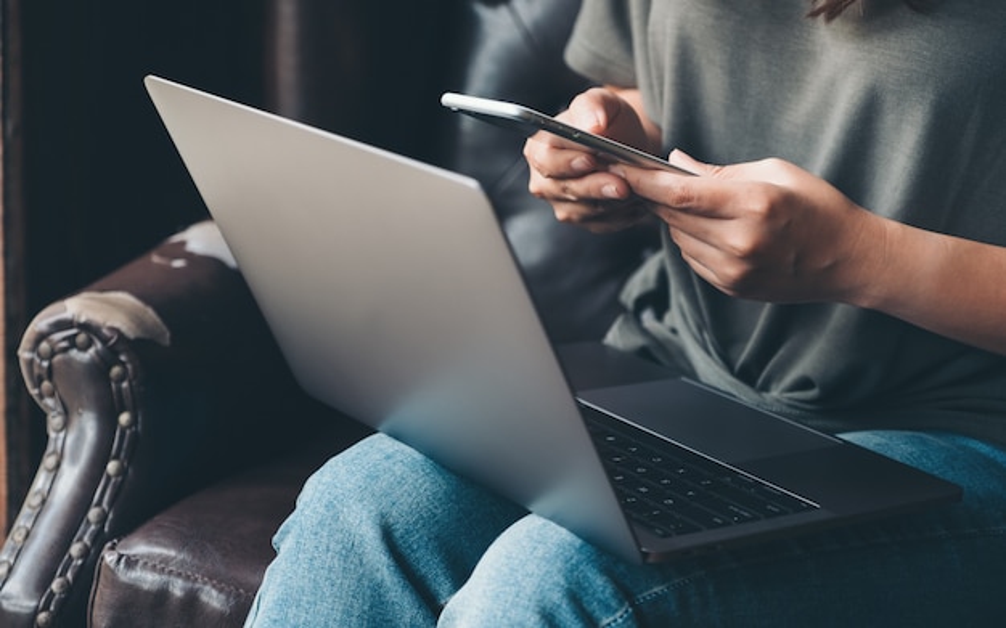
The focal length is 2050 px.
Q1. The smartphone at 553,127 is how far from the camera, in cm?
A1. Close to 96.8 cm.

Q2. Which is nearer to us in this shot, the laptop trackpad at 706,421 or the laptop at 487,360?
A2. That's the laptop.

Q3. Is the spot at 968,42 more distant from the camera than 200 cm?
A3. no

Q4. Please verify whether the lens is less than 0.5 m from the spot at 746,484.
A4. no

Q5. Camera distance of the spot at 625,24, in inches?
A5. About 53.6 in.

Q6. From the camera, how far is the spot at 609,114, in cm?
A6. About 122.0 cm from the camera.

